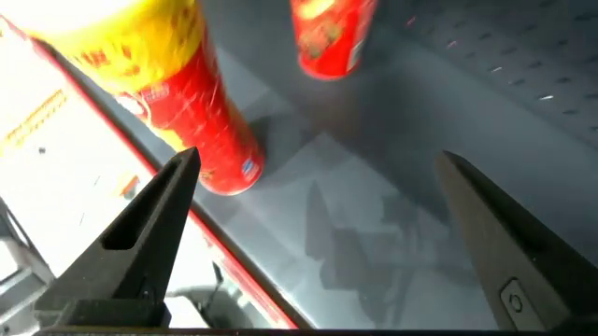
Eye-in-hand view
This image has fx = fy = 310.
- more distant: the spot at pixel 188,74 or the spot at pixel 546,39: spot at pixel 546,39
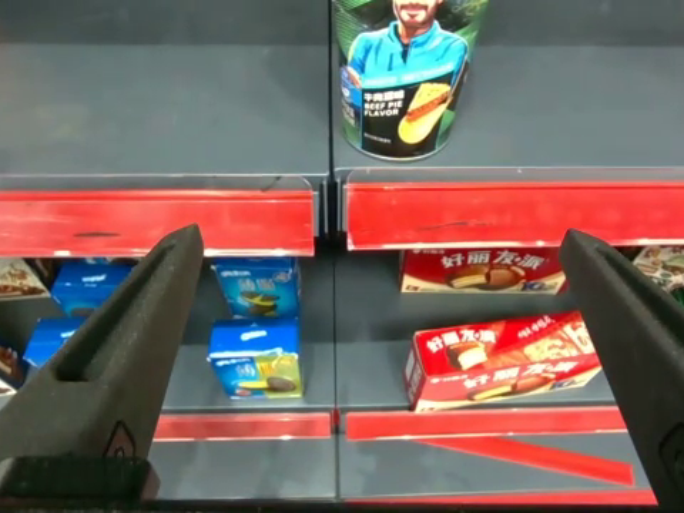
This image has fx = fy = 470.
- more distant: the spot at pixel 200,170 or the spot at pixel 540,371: spot at pixel 540,371
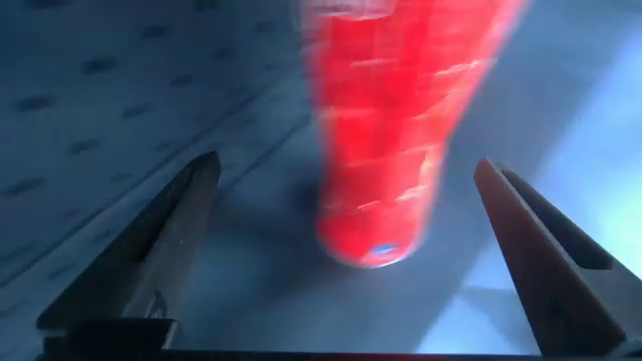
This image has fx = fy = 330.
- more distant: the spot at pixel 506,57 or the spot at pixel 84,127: spot at pixel 506,57
